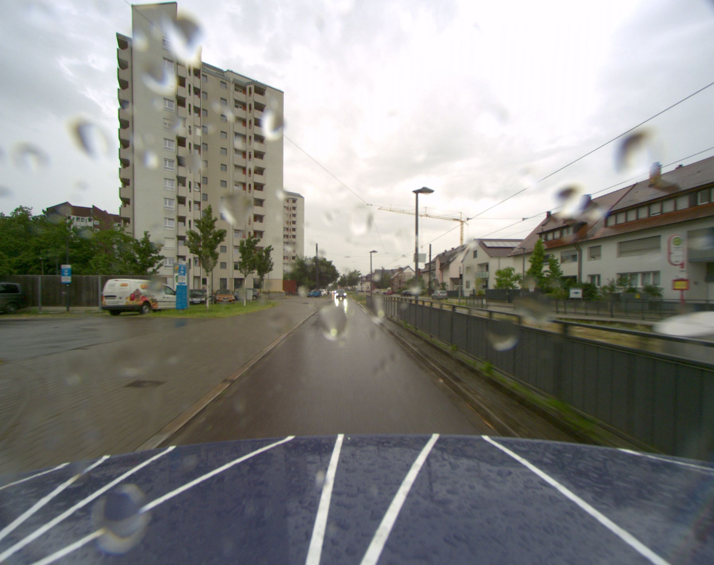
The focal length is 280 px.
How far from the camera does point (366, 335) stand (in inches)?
384

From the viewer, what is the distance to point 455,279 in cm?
6332

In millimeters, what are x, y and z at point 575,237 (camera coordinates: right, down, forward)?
(22902, -4626, 31307)

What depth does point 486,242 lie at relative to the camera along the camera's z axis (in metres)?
52.3

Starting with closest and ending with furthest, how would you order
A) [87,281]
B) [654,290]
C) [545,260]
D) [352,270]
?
[87,281] → [654,290] → [545,260] → [352,270]

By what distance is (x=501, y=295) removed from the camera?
119 feet

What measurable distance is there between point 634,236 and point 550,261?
21.8 ft

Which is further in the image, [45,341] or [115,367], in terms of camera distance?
[45,341]

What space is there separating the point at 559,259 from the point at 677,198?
8981mm

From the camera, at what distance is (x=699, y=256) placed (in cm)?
2100

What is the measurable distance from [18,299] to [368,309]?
2258 centimetres

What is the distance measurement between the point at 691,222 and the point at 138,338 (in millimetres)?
33504

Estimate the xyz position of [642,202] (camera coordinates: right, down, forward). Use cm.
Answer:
(2365, -655, 2518)

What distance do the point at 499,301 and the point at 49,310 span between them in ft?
140

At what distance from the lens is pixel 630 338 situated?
9.79 meters

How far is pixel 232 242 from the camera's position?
45268mm

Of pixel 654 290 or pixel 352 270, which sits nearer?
pixel 654 290

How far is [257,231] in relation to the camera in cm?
4656

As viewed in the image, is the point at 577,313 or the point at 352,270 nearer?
the point at 577,313

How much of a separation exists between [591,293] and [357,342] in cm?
2880

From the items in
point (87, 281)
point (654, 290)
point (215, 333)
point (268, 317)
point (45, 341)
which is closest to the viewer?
point (45, 341)

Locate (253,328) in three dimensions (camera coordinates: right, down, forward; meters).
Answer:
(-4.21, 1.85, 11.02)

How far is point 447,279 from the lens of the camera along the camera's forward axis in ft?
217
